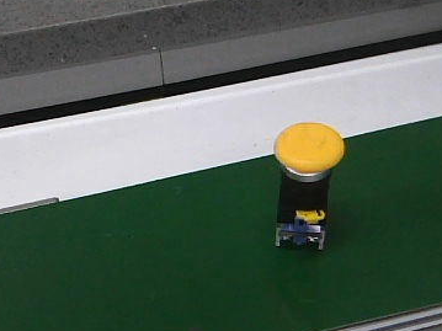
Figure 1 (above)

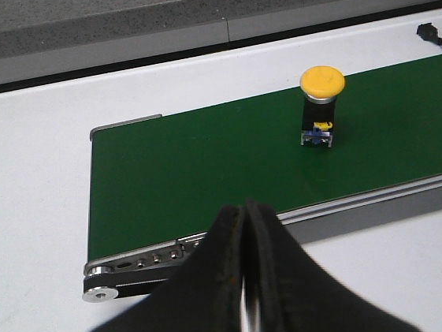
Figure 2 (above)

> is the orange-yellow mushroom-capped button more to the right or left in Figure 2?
right
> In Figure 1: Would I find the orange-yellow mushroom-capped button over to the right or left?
right
